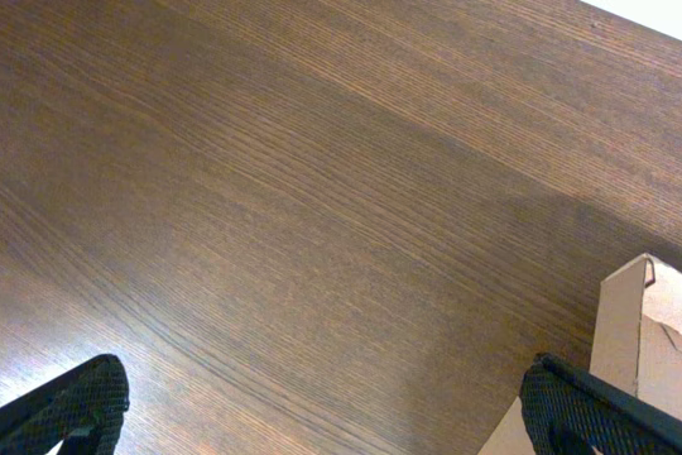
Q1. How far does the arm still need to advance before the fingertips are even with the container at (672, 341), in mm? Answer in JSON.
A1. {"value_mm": 161}

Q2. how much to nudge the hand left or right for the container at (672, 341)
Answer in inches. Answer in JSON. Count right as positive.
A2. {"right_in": 9.9}

